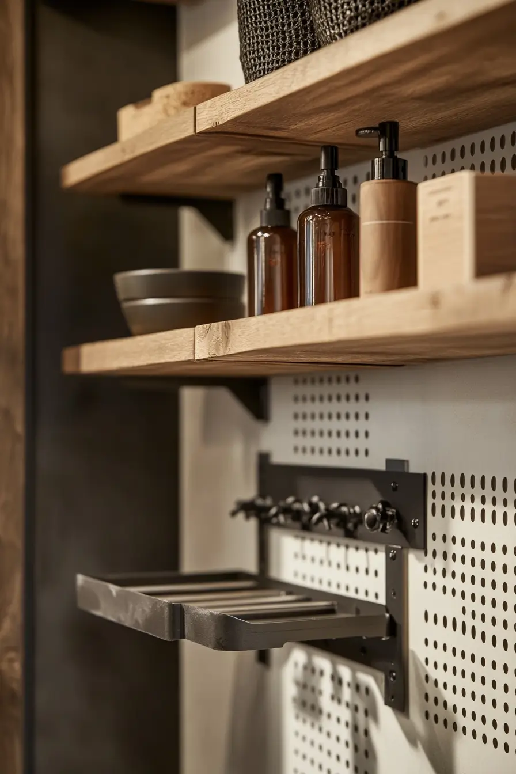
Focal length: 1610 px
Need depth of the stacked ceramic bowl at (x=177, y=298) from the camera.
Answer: 2145 mm.
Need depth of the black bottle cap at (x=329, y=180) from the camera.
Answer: 1859 mm.
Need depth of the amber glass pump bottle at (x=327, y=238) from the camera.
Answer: 1825 mm.
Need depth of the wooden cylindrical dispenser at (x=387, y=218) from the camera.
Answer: 1704 mm.
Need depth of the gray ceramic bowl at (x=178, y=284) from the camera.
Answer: 2140 mm.
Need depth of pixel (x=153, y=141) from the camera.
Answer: 2053 mm.
